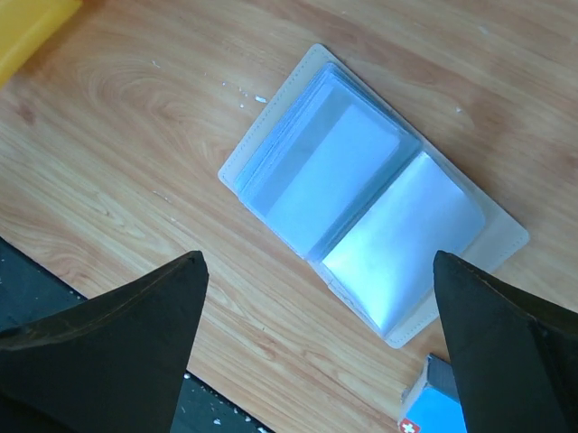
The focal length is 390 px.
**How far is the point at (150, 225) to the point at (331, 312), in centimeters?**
14.6

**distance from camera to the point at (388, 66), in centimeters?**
20.8

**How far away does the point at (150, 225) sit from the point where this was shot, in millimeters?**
292

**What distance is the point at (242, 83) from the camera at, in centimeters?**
24.2

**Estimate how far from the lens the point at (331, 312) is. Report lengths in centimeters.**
25.3

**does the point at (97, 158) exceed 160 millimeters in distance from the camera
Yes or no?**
Yes.

